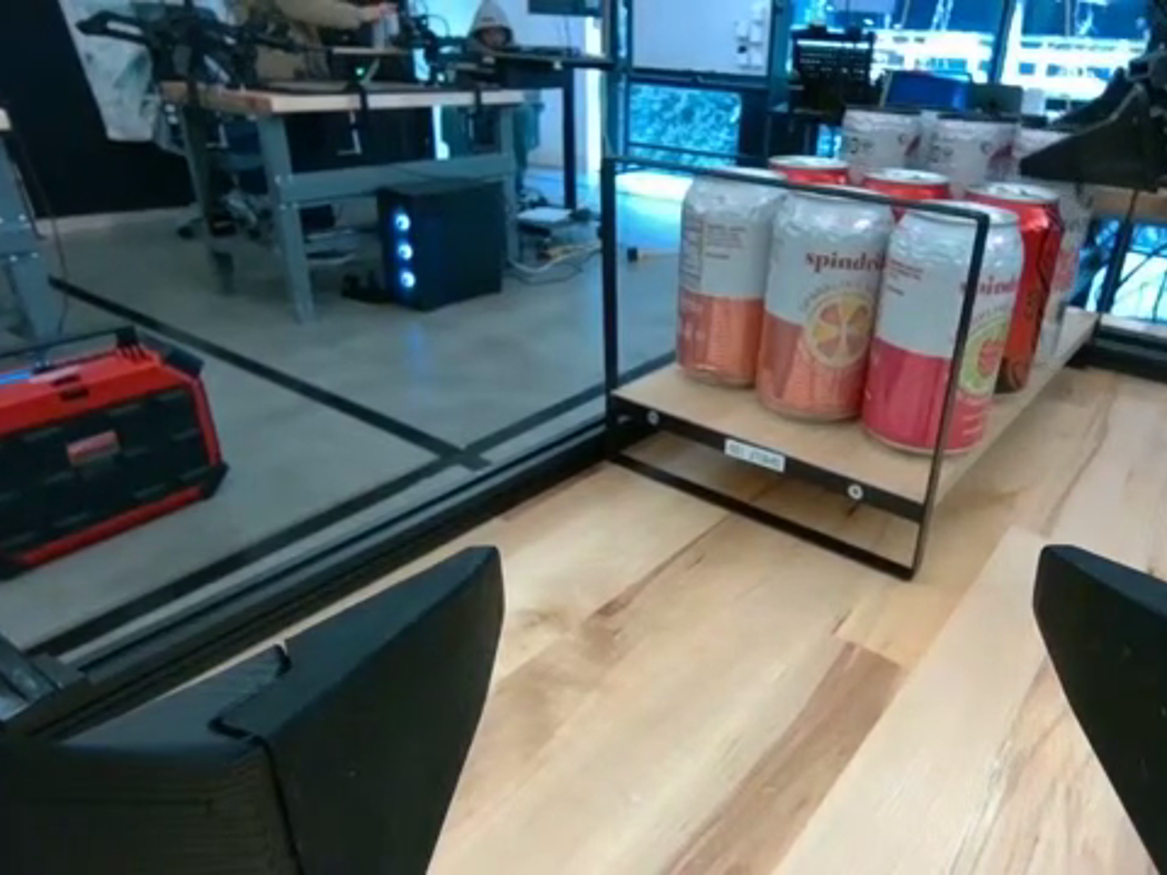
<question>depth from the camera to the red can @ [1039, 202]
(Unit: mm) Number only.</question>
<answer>431</answer>
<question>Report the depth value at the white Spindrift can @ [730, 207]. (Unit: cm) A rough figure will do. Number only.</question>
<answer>41</answer>
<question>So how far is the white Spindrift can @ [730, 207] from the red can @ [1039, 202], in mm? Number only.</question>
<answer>172</answer>
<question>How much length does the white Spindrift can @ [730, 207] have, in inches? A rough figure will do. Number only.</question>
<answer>4</answer>
